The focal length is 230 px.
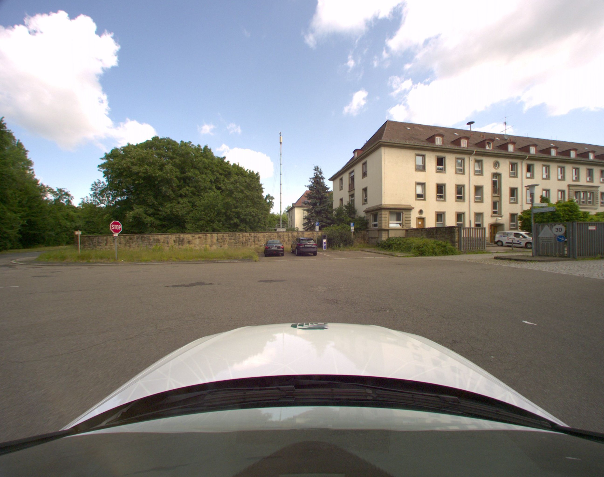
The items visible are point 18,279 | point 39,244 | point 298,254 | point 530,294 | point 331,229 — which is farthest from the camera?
point 39,244

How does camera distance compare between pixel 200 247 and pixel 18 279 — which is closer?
pixel 18 279

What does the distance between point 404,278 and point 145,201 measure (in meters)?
40.7

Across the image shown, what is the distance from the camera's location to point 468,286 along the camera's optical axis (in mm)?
6809

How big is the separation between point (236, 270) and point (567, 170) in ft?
158

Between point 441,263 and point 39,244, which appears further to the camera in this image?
point 39,244

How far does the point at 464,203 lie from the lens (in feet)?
94.3

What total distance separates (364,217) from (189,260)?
21.3 m

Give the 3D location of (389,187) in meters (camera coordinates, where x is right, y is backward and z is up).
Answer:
(9.75, -26.38, 5.67)

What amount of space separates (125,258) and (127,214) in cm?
2112

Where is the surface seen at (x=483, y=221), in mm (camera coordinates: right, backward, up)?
(23215, -29537, 2008)

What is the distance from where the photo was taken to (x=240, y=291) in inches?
243

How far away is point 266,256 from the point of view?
18980 millimetres

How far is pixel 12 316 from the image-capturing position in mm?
4314

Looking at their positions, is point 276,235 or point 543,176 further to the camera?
point 543,176

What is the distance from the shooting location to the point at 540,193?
31.7 metres

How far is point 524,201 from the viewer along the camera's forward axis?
101 ft

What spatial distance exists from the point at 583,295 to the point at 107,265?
21.6 metres

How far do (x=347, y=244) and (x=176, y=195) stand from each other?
3457cm

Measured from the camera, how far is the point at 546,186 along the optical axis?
31829mm

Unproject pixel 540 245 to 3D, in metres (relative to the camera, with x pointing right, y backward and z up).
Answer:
(15.24, -14.71, -0.53)

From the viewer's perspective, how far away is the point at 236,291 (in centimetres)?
613

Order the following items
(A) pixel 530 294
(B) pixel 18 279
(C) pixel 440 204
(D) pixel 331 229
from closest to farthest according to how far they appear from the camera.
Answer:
(A) pixel 530 294, (B) pixel 18 279, (D) pixel 331 229, (C) pixel 440 204
